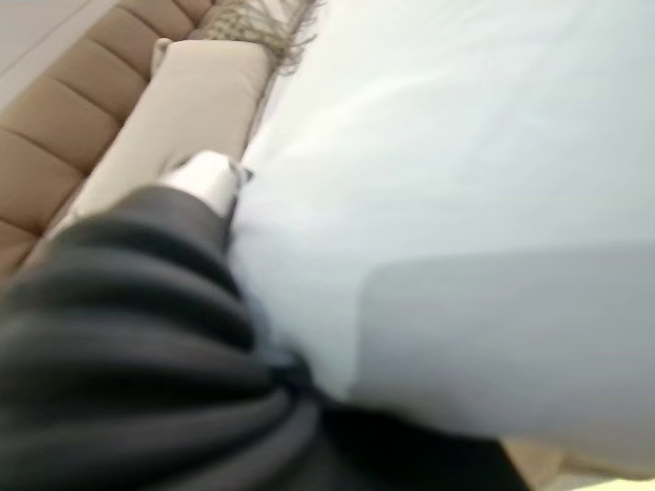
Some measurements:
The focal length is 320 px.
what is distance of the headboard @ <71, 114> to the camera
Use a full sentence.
The headboard @ <71, 114> lies at roughly 81.2 centimeters from the camera.

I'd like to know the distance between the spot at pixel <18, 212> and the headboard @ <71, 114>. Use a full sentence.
The distance from the spot at pixel <18, 212> to the headboard @ <71, 114> is 28.2 centimeters.

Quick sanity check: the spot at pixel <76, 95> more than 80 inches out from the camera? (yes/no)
No.

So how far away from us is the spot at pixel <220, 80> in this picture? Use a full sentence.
The z-distance from the camera to the spot at pixel <220, 80> is 81.6 centimeters.

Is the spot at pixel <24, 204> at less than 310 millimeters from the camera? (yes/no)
No.

